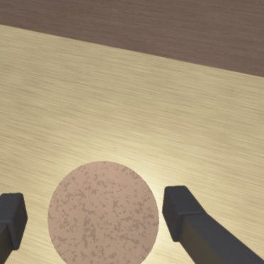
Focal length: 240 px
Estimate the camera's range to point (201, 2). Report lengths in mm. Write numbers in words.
One thousand one hundred seventy-three millimetres.
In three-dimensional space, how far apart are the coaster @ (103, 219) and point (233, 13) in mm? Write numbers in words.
One thousand two hundred eleven millimetres.
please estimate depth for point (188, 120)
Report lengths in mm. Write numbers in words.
Two hundred thirty-eight millimetres.
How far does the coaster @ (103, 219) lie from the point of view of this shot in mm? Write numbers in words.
Two hundred three millimetres.
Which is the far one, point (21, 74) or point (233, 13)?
Point (233, 13).
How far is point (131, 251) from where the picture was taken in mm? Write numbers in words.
One hundred ninety-six millimetres.
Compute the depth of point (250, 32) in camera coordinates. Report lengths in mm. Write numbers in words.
One thousand one hundred nineteen millimetres.
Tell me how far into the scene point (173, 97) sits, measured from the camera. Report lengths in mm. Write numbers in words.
Two hundred forty-five millimetres.
